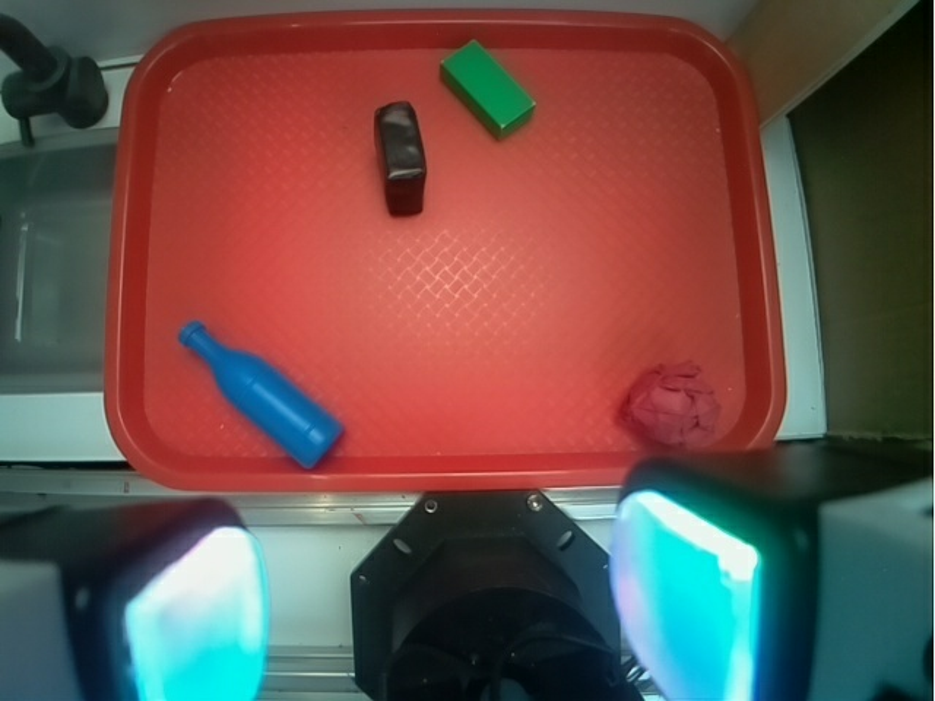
Tell me the distance between the green block at pixel (x=488, y=91) and the black box at pixel (x=402, y=155). Answer in cm. 8.5 centimetres
How long is the black box, measured along its longest visible side, in cm? 6.2 centimetres
How wide is the black box, for grasping purposes, in cm? 2.2 centimetres
Depth reading at the black box, in cm? 25.7 centimetres
What's the distance to the green block from the camera position, in cm? 29.5 centimetres
